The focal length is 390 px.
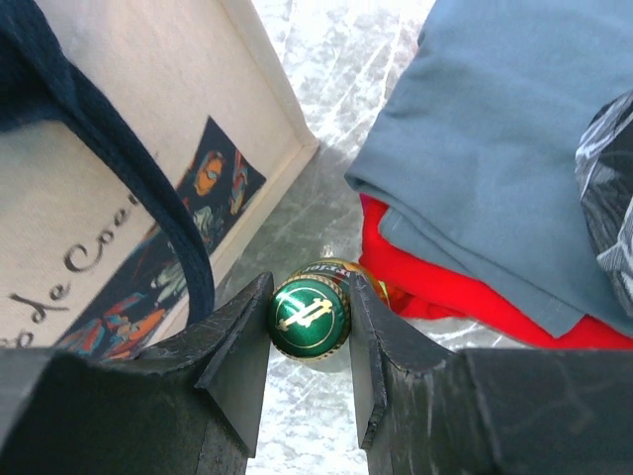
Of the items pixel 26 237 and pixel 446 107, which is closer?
pixel 26 237

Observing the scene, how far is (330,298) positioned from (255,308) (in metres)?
0.024

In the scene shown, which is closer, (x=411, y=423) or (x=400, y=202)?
(x=411, y=423)

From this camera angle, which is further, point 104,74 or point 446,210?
point 446,210

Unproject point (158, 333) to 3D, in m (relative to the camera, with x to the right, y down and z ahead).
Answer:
(-0.125, 0.074, 0.292)

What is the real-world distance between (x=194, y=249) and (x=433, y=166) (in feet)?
0.589

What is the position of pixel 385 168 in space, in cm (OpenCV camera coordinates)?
(4.2, -4.6, 26.5)

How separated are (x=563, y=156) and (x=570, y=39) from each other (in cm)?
8.1

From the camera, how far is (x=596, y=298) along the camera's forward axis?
0.801 feet

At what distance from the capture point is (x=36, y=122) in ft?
0.272

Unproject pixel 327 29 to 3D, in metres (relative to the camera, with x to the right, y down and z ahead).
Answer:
(0.003, -0.189, 0.353)

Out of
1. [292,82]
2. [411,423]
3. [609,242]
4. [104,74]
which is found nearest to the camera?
[411,423]

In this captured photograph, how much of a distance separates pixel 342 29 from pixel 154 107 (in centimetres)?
26.9

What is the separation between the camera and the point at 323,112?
0.341 meters

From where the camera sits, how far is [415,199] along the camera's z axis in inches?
10.20

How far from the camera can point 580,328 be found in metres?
0.255

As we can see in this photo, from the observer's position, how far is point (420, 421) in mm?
30

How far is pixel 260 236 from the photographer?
330 mm

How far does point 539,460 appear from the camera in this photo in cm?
2.9

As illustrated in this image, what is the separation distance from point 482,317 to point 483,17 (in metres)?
0.209

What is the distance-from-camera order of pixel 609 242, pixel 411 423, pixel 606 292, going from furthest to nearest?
pixel 606 292, pixel 609 242, pixel 411 423

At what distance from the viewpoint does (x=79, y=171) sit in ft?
0.367

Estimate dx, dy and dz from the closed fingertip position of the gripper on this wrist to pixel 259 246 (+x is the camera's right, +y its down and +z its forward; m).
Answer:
(-0.049, -0.009, 0.179)

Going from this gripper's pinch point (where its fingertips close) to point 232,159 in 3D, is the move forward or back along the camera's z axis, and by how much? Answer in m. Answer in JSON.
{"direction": "forward", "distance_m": 0.079}

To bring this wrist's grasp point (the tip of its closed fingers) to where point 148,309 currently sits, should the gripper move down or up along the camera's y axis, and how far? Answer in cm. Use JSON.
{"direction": "down", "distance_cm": 2.7}

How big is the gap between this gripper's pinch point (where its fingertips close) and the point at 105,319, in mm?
117

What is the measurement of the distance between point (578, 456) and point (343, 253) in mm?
289
